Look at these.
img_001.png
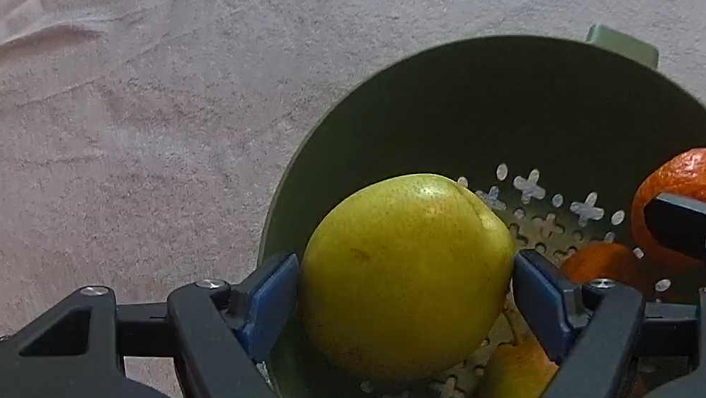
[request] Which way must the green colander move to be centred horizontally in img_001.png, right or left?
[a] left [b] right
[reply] a
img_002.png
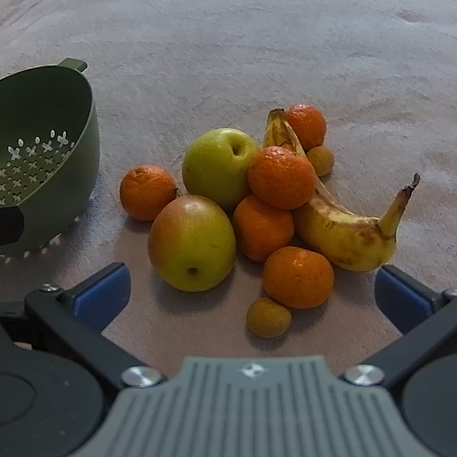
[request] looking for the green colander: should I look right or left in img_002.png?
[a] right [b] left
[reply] b
